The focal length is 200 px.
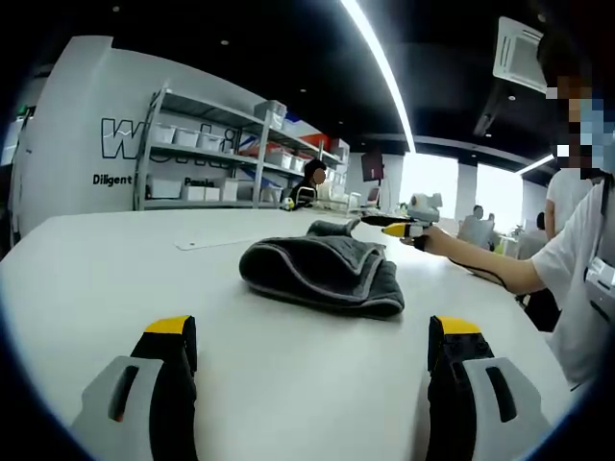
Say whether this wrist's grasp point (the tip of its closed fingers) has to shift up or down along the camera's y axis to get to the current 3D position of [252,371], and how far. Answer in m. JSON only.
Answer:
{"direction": "down", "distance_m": 0.043}

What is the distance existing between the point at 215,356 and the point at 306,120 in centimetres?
512.7

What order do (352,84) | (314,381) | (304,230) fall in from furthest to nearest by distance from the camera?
(352,84), (304,230), (314,381)

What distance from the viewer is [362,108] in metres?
3.789

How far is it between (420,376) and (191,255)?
344 mm

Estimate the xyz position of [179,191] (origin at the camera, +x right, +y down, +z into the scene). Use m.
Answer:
(-1.544, -0.455, 2.010)

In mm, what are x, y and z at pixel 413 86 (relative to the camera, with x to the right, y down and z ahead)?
(1844, -2544, 2578)

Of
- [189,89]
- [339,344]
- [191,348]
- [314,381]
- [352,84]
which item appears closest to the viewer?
[191,348]

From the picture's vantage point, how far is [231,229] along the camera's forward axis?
0.557 meters

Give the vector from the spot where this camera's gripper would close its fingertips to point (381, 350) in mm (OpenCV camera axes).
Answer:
(61, 49, 15)

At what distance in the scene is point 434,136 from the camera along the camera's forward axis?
437.7 cm

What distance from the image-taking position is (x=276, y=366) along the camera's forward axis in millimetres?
115

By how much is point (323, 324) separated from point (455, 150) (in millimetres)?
6818

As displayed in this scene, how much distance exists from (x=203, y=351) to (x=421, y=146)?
22.073ft

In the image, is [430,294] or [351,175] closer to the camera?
[430,294]

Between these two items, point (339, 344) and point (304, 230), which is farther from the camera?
point (304, 230)

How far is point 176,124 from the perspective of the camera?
1955mm

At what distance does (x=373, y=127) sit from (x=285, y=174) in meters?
2.899

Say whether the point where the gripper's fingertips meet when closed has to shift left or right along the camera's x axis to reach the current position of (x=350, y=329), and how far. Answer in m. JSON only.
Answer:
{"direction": "right", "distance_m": 0.040}

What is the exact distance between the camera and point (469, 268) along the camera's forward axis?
1.182 feet

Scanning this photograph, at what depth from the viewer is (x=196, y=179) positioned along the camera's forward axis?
2457mm

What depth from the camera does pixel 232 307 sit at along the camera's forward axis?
179 mm

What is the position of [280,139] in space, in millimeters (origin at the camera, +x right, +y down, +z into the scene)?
(-531, -1610, 3344)

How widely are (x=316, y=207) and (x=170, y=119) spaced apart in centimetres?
223.5

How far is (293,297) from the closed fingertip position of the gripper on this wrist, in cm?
8.4

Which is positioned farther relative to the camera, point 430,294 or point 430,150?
point 430,150

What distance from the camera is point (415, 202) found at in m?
0.430
